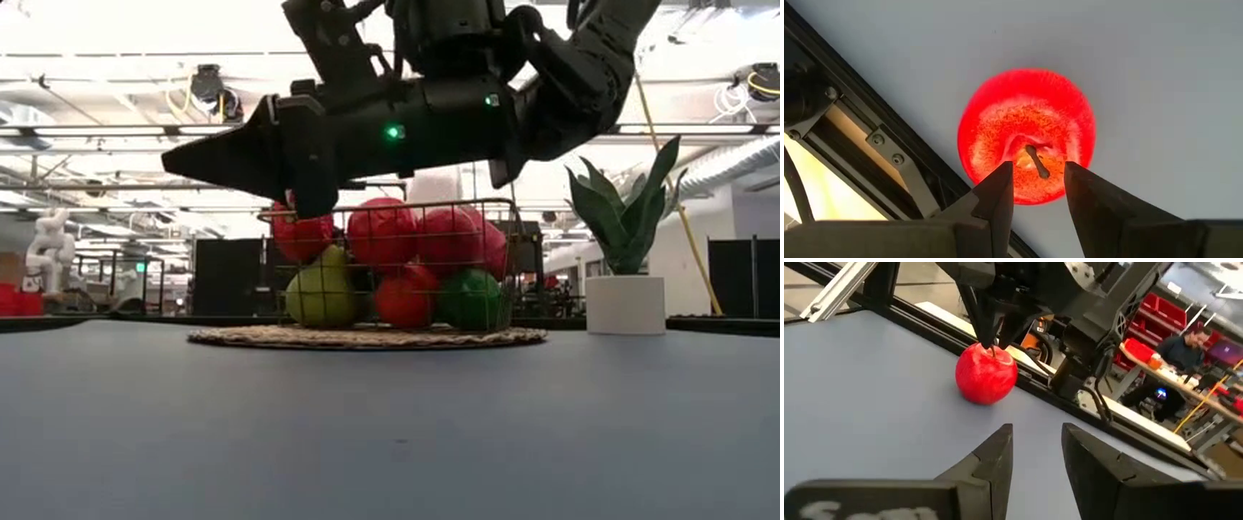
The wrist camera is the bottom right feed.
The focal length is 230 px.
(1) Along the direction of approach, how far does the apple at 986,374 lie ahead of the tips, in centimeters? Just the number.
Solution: 17.5
